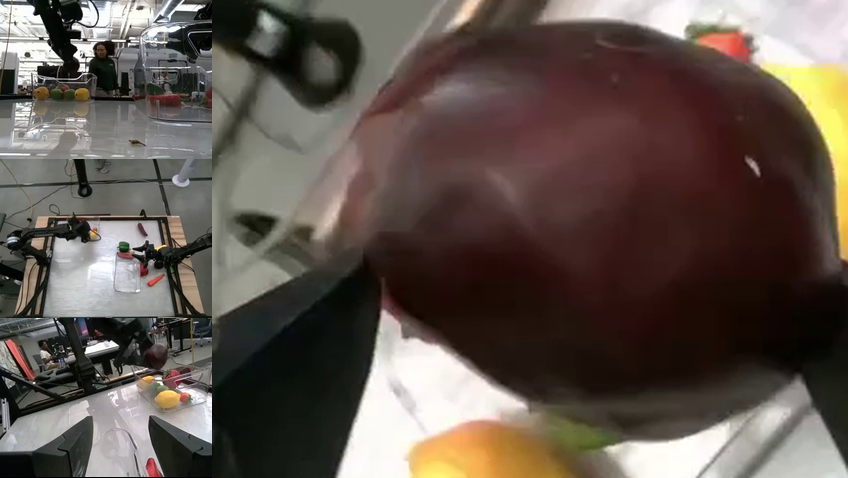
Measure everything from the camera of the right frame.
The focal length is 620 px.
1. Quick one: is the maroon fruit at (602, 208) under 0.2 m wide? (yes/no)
Yes
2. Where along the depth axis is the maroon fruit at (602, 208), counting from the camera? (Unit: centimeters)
I'd estimate 7.7 cm.
